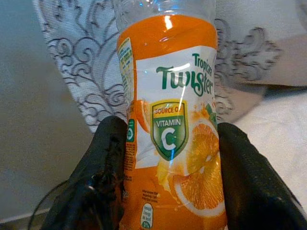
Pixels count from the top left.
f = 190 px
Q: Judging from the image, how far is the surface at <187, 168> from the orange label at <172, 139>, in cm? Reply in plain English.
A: Straight-line distance, the surface at <187, 168> to the orange label at <172, 139>: 1.1 centimetres.
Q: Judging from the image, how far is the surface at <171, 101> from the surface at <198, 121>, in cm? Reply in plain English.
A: Straight-line distance, the surface at <171, 101> to the surface at <198, 121>: 1.3 centimetres.
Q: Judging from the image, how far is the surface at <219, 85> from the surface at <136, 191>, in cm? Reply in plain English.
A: Straight-line distance, the surface at <219, 85> to the surface at <136, 191>: 22.7 centimetres.
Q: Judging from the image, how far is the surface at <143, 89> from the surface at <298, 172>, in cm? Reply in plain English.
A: Straight-line distance, the surface at <143, 89> to the surface at <298, 172>: 20.4 centimetres.
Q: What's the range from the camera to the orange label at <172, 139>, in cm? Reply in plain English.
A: In this image, the depth of the orange label at <172, 139> is roughly 7.0 centimetres.
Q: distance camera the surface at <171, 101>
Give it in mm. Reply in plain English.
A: The estimated depth of the surface at <171, 101> from the camera is 72 millimetres.
